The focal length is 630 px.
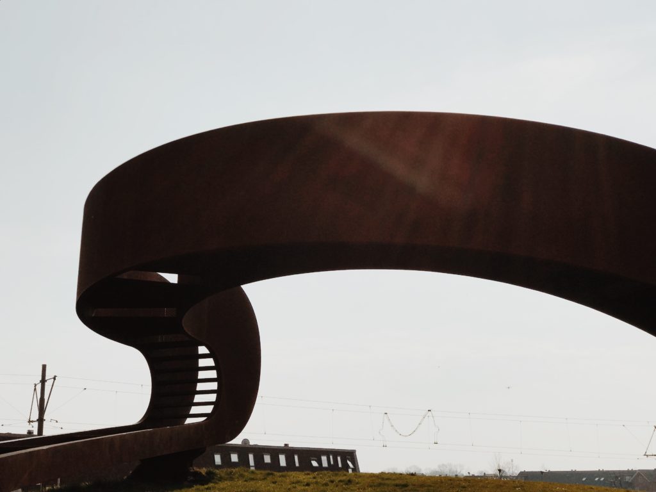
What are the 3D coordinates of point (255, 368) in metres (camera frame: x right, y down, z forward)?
(-1.81, 3.06, 15.75)

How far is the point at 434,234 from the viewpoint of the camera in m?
7.09

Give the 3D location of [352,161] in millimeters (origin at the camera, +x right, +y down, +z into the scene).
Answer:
(290, -990, 7383)

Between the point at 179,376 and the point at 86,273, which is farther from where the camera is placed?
the point at 179,376

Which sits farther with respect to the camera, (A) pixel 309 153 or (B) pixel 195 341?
(B) pixel 195 341

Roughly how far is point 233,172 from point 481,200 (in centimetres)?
300

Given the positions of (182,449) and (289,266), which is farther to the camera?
(182,449)

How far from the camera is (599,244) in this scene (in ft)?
23.3

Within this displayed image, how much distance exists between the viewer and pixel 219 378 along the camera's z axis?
589 inches

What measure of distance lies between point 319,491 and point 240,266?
6.36 m

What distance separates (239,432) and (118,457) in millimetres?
5007

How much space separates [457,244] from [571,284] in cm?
179

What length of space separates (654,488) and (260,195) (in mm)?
30397

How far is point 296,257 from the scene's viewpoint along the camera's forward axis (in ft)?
26.1

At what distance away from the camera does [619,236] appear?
23.5ft

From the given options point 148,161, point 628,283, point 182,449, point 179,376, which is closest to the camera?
point 628,283

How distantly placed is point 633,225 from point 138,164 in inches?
250

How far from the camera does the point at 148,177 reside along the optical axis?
8.41 metres

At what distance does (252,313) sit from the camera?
52.5ft

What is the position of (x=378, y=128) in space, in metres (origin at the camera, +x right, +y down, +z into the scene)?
(0.59, -1.39, 7.41)

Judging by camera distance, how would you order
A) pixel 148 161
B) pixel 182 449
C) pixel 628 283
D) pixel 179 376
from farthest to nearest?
pixel 179 376
pixel 182 449
pixel 148 161
pixel 628 283

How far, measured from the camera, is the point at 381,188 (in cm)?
727

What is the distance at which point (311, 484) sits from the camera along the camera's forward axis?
13.5 meters
